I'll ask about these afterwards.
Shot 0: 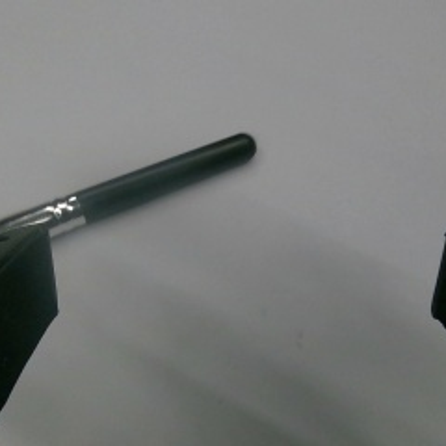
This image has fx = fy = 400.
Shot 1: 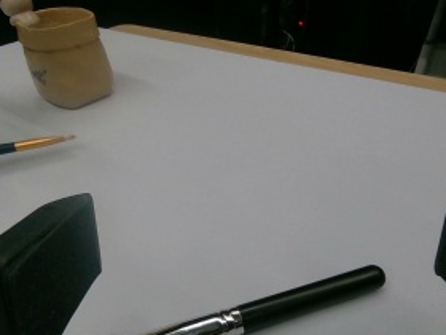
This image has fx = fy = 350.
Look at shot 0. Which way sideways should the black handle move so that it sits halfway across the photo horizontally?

right

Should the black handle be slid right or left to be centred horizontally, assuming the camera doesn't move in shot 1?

left

